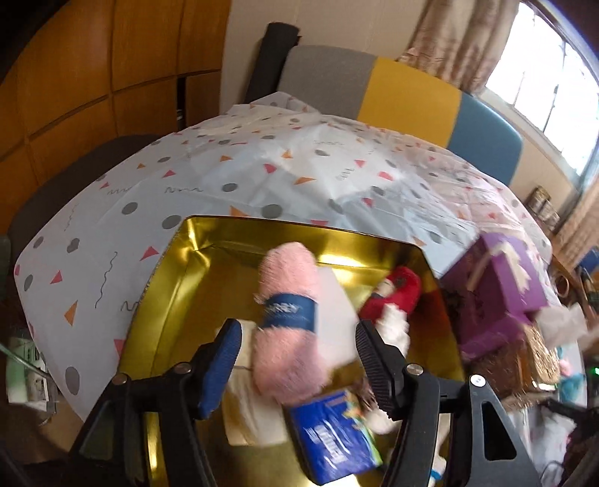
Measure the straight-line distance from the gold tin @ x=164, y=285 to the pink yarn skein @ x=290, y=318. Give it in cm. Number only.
12.7

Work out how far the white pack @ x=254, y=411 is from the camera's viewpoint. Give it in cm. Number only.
13.4

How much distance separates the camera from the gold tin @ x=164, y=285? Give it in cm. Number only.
19.3

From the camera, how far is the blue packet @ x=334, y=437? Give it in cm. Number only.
12.9

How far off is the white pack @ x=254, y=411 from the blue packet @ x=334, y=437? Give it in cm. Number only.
6.1

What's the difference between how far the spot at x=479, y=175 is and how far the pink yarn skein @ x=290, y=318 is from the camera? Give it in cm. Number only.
42.1

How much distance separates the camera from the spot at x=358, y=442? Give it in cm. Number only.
12.6

